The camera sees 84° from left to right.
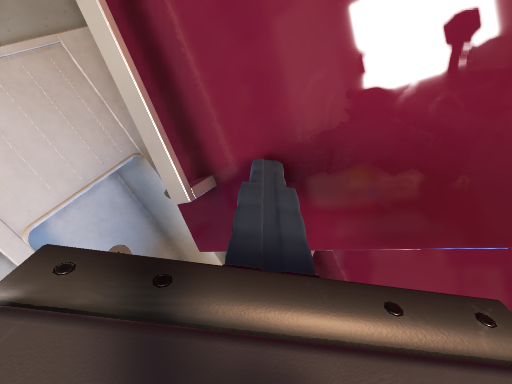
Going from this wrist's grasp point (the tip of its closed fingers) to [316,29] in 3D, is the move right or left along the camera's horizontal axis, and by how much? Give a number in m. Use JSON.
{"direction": "right", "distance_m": 0.026}

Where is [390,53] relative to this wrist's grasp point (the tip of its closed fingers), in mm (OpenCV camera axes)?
(60, -57, -64)

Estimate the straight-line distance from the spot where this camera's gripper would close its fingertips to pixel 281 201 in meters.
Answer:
0.067

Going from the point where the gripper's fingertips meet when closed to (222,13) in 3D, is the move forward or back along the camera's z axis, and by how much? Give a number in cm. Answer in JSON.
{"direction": "back", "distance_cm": 2.8}

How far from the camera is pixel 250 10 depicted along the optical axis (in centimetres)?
17.0

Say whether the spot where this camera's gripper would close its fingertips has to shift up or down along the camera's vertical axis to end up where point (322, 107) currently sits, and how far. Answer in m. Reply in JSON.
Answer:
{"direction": "up", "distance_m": 0.039}

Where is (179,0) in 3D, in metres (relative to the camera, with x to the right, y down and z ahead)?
(-0.051, -0.129, 0.192)

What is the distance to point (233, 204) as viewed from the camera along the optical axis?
24.7 cm

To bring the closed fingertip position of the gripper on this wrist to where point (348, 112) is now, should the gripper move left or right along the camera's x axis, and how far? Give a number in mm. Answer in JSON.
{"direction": "right", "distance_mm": 47}

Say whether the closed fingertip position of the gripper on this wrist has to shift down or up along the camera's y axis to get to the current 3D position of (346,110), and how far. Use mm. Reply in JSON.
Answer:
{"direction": "up", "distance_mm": 35}

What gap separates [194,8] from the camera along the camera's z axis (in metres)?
0.189

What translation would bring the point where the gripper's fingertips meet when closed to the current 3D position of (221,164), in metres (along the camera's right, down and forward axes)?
(-0.035, -0.010, 0.027)

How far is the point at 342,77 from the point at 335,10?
0.033 meters

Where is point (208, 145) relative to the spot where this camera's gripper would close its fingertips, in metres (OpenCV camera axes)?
(-0.046, -0.026, 0.025)

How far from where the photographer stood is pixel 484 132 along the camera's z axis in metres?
0.137

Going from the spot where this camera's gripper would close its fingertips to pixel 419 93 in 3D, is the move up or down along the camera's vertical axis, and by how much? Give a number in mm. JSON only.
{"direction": "up", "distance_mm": 37}

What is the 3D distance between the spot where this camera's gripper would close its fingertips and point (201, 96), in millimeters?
77

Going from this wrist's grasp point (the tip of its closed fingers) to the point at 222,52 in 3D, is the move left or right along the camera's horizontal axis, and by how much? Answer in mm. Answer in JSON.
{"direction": "left", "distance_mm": 29}

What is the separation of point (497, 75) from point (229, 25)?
14.6cm

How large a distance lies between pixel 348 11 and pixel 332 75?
31mm
